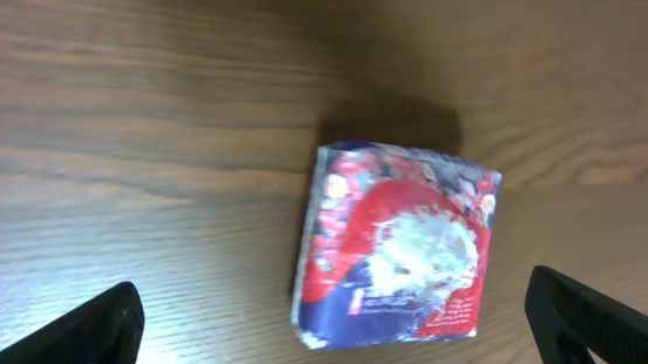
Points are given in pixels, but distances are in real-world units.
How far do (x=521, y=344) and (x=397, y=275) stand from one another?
24.2 cm

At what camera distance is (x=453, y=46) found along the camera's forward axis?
29.5cm

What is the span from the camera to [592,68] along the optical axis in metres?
0.37

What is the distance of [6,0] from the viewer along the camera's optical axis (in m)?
0.18

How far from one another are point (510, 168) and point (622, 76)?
0.18 metres

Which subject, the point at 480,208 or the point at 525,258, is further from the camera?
the point at 525,258

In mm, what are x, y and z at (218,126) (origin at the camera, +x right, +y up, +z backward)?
(-64, 34, -232)

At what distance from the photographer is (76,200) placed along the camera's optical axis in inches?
8.16

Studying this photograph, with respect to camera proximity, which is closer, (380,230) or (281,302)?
(380,230)

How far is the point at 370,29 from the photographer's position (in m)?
0.26

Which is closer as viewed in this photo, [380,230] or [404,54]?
[380,230]

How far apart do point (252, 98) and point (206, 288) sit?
0.407 feet

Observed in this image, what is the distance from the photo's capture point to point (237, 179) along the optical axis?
241 millimetres

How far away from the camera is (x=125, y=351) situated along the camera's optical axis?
0.290 feet

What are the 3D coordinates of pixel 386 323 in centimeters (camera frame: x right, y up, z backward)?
(3.8, -8.6, -23.5)

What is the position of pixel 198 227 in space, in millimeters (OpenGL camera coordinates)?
(-77, -28, -236)

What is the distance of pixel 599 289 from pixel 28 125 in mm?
532

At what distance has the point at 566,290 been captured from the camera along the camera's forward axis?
0.08 metres

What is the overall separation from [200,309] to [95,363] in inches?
6.73

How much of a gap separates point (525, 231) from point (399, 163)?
0.21m

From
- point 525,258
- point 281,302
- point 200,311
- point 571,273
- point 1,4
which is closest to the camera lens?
point 1,4

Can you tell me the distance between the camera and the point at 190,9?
215 mm

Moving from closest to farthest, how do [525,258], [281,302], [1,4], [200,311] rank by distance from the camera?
[1,4] → [200,311] → [281,302] → [525,258]
